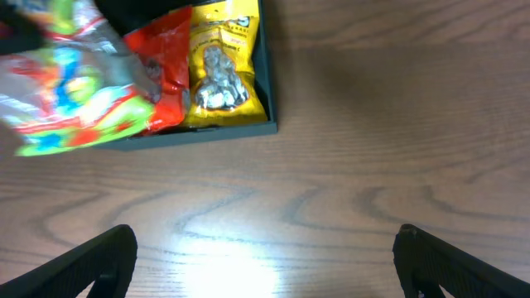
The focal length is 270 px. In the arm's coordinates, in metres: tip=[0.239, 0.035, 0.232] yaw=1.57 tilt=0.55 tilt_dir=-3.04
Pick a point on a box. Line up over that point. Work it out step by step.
Box: pixel (129, 16)
Spot straight below the gripper: (275, 199)
Gap right in the picture ≈ -0.189 m
Gap up in the picture ≈ 0.234 m
Picture right, in the arm's axes = (cos(yaw), sin(yaw)) = (cos(1.57), sin(1.57)) = (0.001, 1.000)
Picture up, in the arm's axes = (-sin(yaw), cos(yaw)) = (-1.000, 0.001)
Move = gap right * picture right + gap up * picture up = -0.189 * (0.001, 1.000) + 0.234 * (-1.000, 0.001) = (-0.234, -0.189) m
Goal = tip + move = (0.239, 0.035) + (-0.234, -0.189) = (0.005, -0.154) m
Length of the move = sqrt((-0.234)^2 + (-0.189)^2) = 0.301 m
Already lined up (within 0.02 m)? 0.301 >= 0.02, so no
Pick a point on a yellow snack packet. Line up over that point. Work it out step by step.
Yellow snack packet: pixel (227, 106)
Spot straight below the gripper: (275, 199)
Gap right in the picture ≈ -0.054 m
Gap up in the picture ≈ 0.107 m
Picture right, in the arm's axes = (cos(yaw), sin(yaw)) = (cos(1.57), sin(1.57)) = (0.001, 1.000)
Picture up, in the arm's axes = (-sin(yaw), cos(yaw)) = (-1.000, 0.001)
Move = gap right * picture right + gap up * picture up = -0.054 * (0.001, 1.000) + 0.107 * (-1.000, 0.001) = (-0.107, -0.054) m
Goal = tip + move = (0.239, 0.035) + (-0.107, -0.054) = (0.132, -0.019) m
Length of the move = sqrt((-0.107)^2 + (-0.054)^2) = 0.120 m
Already lined up (within 0.02 m)? 0.120 >= 0.02, so no
